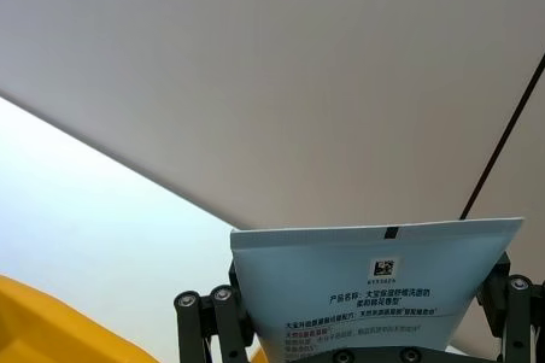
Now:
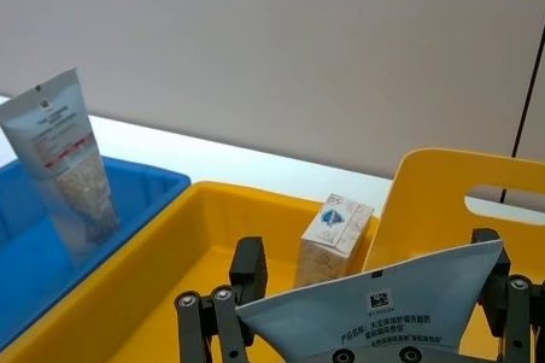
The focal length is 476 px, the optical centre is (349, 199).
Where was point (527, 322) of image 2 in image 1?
on the gripper
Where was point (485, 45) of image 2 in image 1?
[416, 147]
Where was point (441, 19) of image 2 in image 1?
[365, 99]
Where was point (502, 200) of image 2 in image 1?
hidden
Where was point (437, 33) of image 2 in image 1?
[357, 112]
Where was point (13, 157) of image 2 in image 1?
out of view
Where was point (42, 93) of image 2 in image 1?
out of view
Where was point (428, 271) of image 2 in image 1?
moved
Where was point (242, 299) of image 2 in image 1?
on the gripper
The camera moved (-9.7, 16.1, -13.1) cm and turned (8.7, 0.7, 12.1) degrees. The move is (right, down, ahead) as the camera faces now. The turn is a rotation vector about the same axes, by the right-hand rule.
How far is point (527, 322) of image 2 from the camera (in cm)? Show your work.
Match in image 1: it moves with the camera, so can't triangulate
Depth by eye ≈ 14.6 cm
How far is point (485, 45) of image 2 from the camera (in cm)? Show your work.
Match in image 1: (416, 147)
Lens distortion: small
Corrected for the turn = (416, 147) rotated by (-8.7, -0.7, -12.1) degrees = (405, 207)
Disparity in y = 207 - 45 = 162 px
Pixels from centre = 207 - 199 = 8 px
Depth = (focal length × move down - pixels from centre × move ahead) / disparity = (476 × 16.1 - 8 × (-13.1)) / 162 = (7663.6 - (-104.8)) / 162 = 7768.4 / 162 = 48.0 cm
